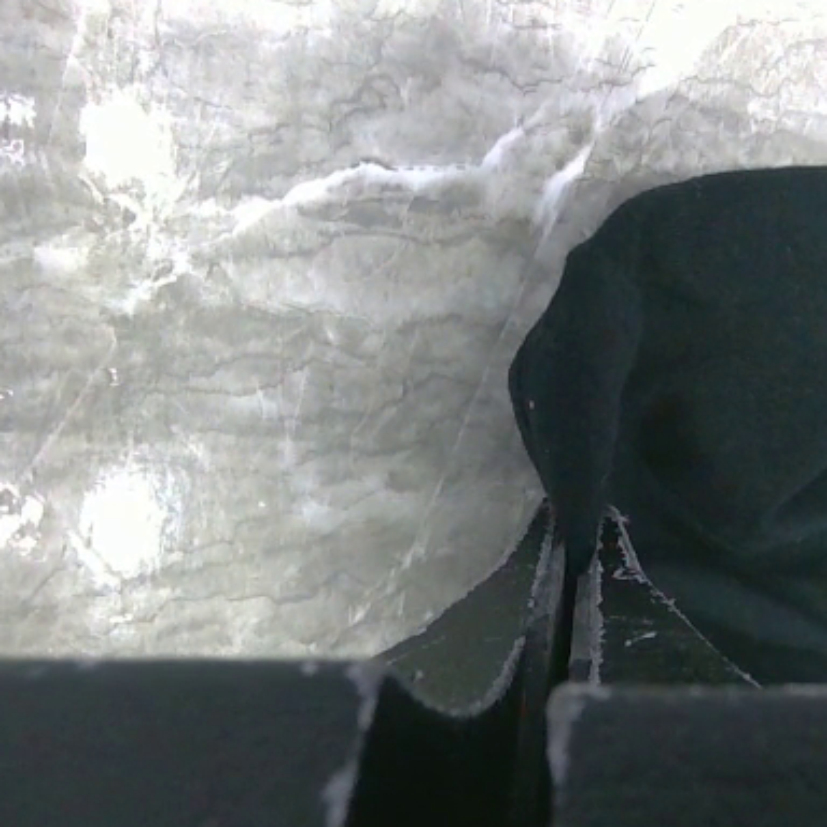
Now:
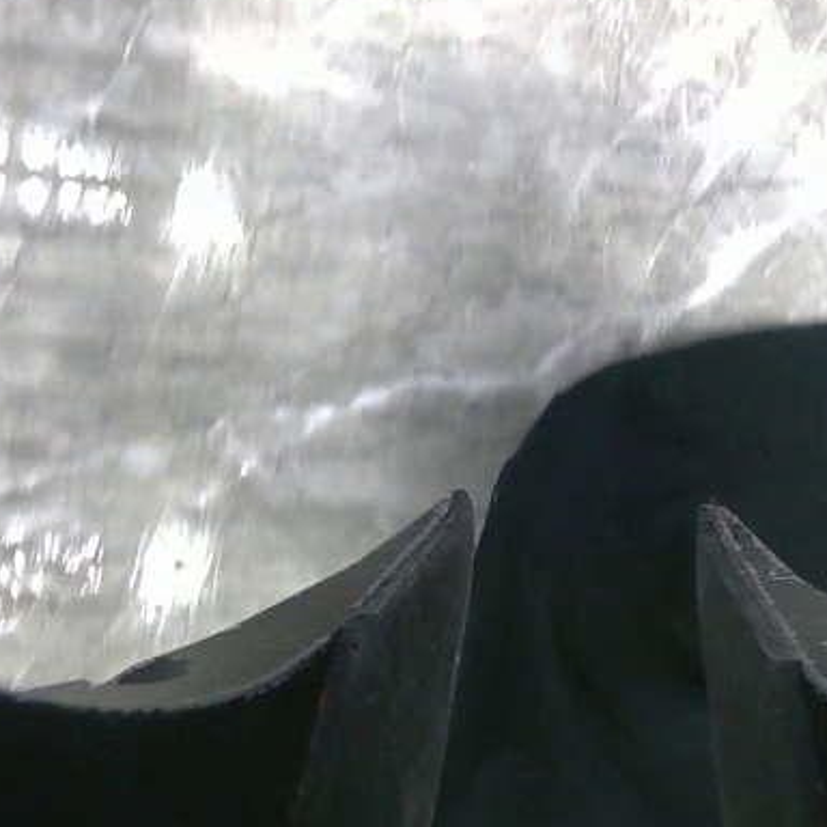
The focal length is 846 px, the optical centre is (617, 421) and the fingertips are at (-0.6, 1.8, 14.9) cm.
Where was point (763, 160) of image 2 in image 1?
out of view
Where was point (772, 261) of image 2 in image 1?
[728, 43]
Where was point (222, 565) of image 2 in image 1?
[159, 377]
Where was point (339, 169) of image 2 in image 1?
out of view
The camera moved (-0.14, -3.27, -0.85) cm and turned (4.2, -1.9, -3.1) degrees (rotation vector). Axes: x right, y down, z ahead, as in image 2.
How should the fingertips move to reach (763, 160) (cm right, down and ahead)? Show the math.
Same point in image 1: out of view, so can't triangulate
Depth by eye ~ 20.5 cm
Right of the camera = (x - centre x) * depth / focal length = (763 - 617) * 20.5 / 846 = 3.5 cm
Down from the camera = (y - centre y) * depth / focal length = (160 - 421) * 20.5 / 846 = -6.3 cm
From the fingertips = (right, down, depth) - fingertips = (3.5, -6.3, 20.5) - (-0.6, 1.8, 14.9) = (4.1, -8.1, 5.6) cm
Is that point where the fingertips would close? no
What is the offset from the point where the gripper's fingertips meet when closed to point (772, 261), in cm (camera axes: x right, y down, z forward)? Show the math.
Same point in image 1: (728, 43)
Lens distortion: small
Corrected for the turn = (728, 43) rotated by (-4.2, 1.9, 3.1) degrees = (771, 120)
Shift in y = 120 - 261 = -141 px
Pixels from centre = 120 - 421 = -301 px
Depth = (focal length * move down - pixels from centre * move ahead) / shift = (846 * (-3.27) - (-301) * (-0.85)) / (-141) = (-2766.42 - 255.85) / (-141) = -3022.27 / (-141) = 21.4 cm
Right of the camera = (x - centre x) * depth / focal length = (772 - 617) * 21.4 / 846 = 3.9 cm
Down from the camera = (y - centre y) * depth / focal length = (261 - 421) * 21.4 / 846 = -4.0 cm
From the fingertips = (right, down, depth) - fingertips = (3.9, -4.0, 21.4) - (-0.6, 1.8, 14.9) = (4.5, -5.8, 6.5) cm
Is that point where the fingertips would close? no
